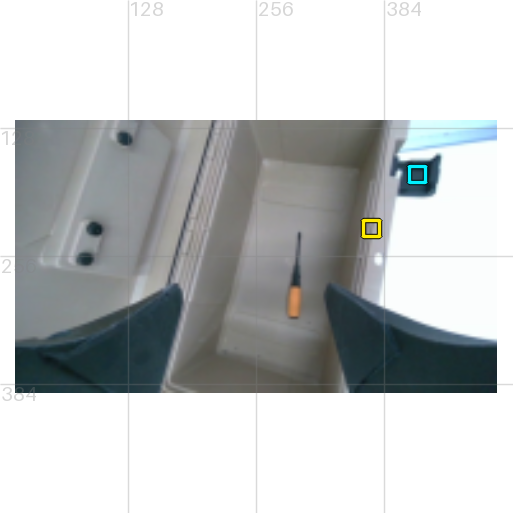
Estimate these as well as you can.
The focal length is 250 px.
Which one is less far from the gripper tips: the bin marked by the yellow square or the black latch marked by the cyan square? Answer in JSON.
{"answer": "bin"}
